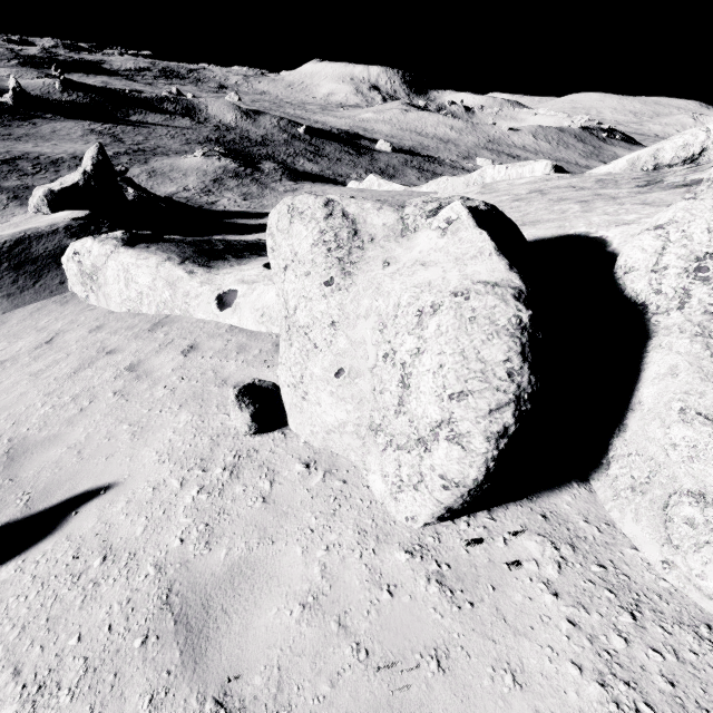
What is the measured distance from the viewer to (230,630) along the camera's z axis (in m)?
2.39

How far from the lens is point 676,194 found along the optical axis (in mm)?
4188

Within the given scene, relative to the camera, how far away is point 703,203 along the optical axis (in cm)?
283

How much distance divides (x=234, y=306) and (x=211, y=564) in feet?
19.9

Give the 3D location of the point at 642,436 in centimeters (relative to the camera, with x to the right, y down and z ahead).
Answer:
(201, 56, 250)

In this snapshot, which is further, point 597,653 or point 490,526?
point 490,526

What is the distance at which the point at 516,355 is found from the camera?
85.3 inches

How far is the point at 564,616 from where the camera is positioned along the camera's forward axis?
6.82ft

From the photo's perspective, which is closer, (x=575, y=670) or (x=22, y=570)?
(x=575, y=670)

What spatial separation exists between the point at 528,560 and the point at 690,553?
0.85 metres

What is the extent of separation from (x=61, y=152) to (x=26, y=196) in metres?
30.8

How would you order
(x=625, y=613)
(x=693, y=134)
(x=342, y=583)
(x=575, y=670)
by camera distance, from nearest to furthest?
(x=575, y=670)
(x=625, y=613)
(x=342, y=583)
(x=693, y=134)

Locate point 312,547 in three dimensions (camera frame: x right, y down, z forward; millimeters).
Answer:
(-344, 1492, 2783)

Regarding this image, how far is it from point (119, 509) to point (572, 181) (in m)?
8.46

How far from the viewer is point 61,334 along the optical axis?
9.46 m

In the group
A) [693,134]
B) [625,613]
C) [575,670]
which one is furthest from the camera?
[693,134]

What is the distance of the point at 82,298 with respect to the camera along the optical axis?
38.5 feet

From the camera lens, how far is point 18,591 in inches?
119

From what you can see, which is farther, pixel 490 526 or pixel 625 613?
pixel 490 526

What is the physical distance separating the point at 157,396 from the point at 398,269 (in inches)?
182

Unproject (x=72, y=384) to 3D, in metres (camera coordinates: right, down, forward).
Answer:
(-5.28, 0.53, 6.63)

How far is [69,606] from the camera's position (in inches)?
110

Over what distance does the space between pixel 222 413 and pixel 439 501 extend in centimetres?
329
